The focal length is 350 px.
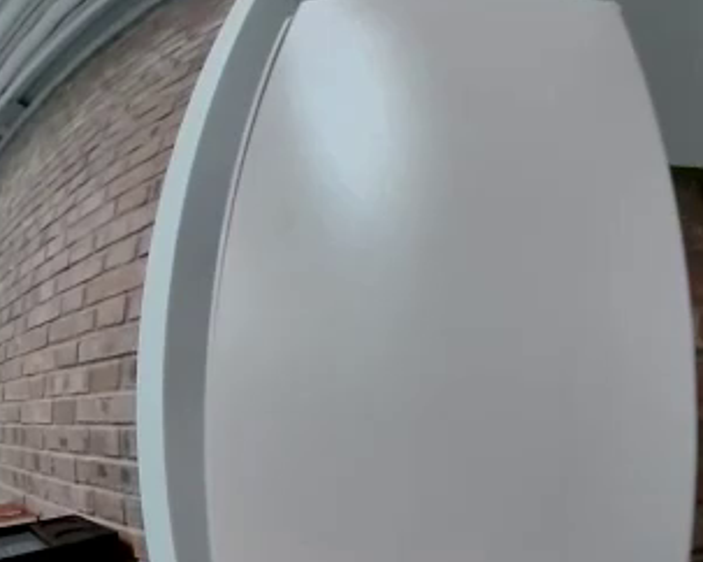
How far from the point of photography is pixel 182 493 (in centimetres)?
10.3

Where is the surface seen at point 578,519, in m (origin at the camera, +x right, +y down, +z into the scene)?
(0.032, 0.033, 0.035)

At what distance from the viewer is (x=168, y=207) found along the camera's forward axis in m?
0.137

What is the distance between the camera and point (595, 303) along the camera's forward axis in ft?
0.147

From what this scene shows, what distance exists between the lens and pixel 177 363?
0.388ft

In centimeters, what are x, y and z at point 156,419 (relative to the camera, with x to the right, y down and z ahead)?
(-6.6, 4.0, 10.8)

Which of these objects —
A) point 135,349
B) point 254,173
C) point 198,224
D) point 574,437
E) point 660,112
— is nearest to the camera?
point 574,437

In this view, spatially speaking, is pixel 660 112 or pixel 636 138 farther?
pixel 660 112

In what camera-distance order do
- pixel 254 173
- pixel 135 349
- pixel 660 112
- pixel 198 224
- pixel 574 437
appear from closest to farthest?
pixel 574 437
pixel 254 173
pixel 198 224
pixel 660 112
pixel 135 349

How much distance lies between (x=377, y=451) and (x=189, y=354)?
0.096m

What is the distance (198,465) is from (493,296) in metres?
0.115

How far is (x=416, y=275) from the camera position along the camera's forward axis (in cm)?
5.6

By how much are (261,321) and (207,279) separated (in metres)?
0.085

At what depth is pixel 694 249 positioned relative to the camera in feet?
0.966

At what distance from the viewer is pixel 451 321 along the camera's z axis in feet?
0.170

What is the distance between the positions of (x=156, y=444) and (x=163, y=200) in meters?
0.088

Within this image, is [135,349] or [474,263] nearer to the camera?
[474,263]

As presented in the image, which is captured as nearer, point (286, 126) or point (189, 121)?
point (286, 126)

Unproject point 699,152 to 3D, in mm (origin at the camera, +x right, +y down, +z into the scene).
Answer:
(328, -162, 252)

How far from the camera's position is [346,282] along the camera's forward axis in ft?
0.198

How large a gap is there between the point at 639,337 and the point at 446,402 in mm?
32

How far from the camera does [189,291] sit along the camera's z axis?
13.0 cm
